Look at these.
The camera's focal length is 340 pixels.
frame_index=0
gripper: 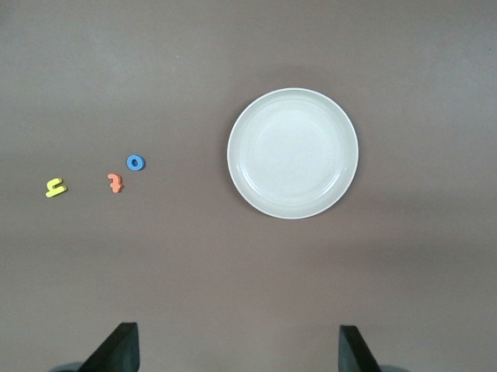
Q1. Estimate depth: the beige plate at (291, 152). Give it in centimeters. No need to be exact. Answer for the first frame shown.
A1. 54

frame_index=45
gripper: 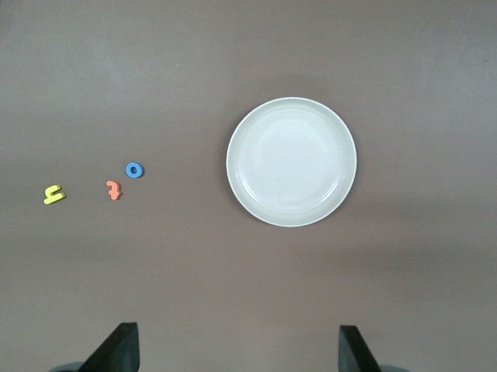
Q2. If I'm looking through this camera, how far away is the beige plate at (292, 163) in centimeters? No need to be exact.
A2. 54

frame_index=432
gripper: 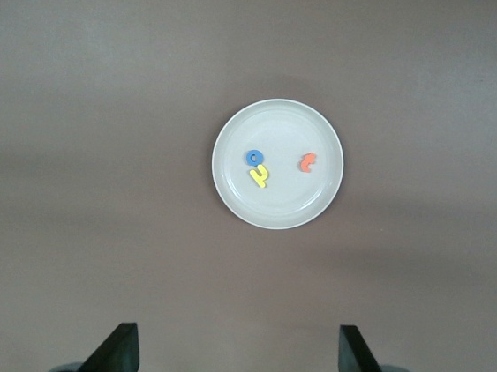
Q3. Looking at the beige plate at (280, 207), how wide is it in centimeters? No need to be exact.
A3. 20

